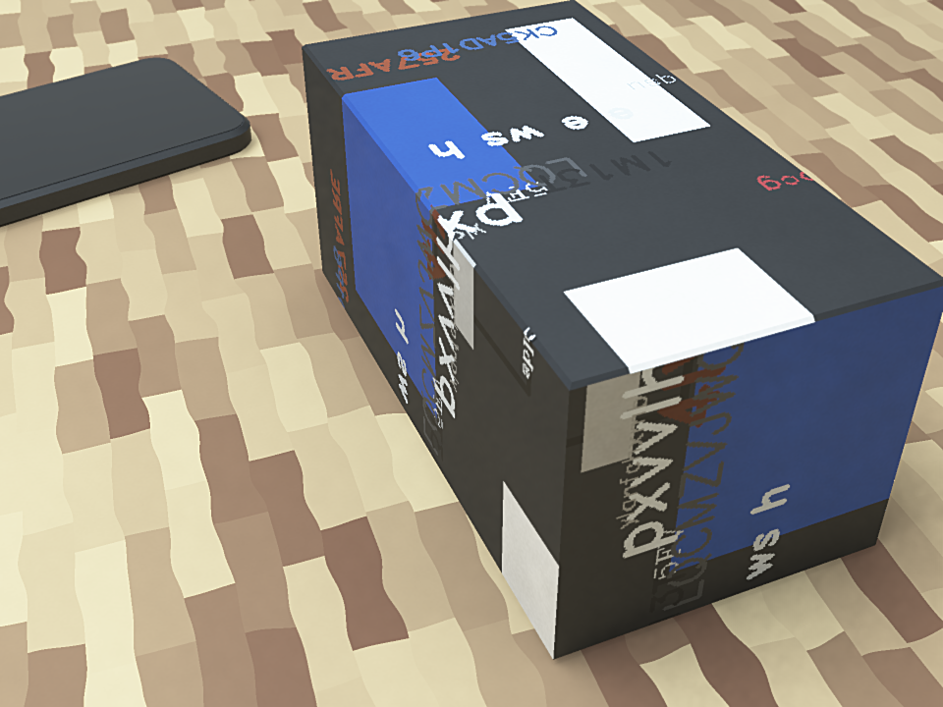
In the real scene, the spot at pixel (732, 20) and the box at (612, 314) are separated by 30.3 centimetres, point to point.
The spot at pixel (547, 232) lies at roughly 21.7 centimetres from the camera.
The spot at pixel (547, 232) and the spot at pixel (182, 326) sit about 12.5 centimetres from each other.
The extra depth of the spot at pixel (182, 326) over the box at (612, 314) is 10.9 centimetres.
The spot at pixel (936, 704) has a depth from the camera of 21.4 centimetres.
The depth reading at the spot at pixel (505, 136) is 24.6 centimetres.
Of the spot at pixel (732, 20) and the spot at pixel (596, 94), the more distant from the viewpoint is the spot at pixel (732, 20).
